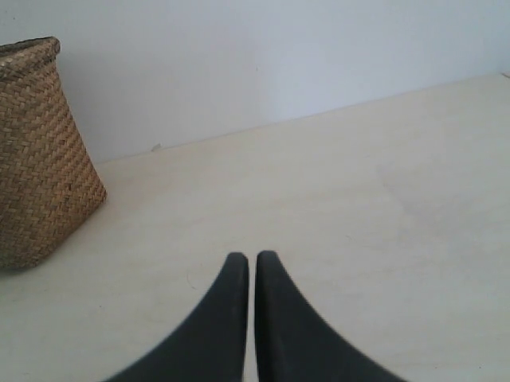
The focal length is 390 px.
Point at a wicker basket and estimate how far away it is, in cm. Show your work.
Location: (40, 152)
Edge pixels: (53, 37), (53, 251)
Apparent size = 251 - 37 = 214 px
True size ≈ 27.7 cm
Depth = focal length × true size / apparent size = 390 × 27.7 / 214 = 50.5 cm
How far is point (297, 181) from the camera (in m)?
0.52
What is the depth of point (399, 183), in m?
0.47
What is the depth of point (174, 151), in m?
0.71
